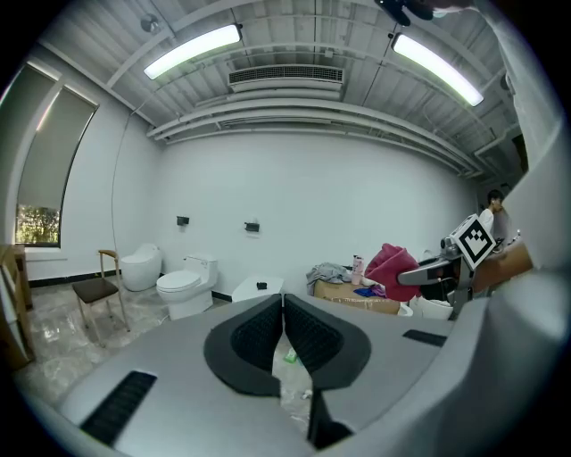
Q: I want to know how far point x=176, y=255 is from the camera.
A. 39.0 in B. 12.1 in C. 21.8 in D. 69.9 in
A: D
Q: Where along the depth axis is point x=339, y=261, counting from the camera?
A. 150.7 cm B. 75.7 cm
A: A
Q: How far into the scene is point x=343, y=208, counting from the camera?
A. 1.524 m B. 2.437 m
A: A
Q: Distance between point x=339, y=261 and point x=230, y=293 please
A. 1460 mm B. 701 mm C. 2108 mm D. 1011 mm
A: A
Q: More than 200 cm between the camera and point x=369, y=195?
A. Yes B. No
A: B
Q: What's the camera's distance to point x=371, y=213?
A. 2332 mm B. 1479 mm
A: B
